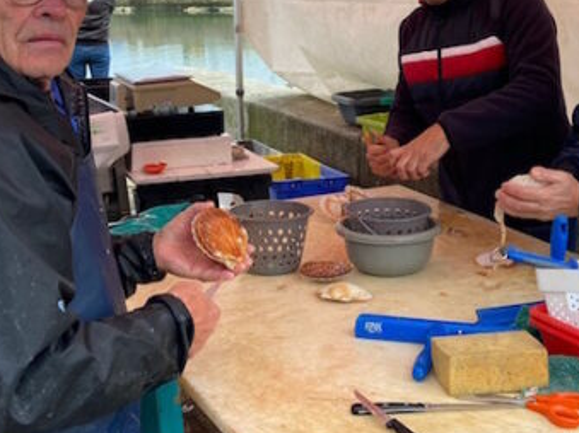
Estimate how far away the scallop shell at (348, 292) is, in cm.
217.8
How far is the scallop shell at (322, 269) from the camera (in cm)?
236.7
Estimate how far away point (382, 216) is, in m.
2.469
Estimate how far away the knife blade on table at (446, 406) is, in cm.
159.7
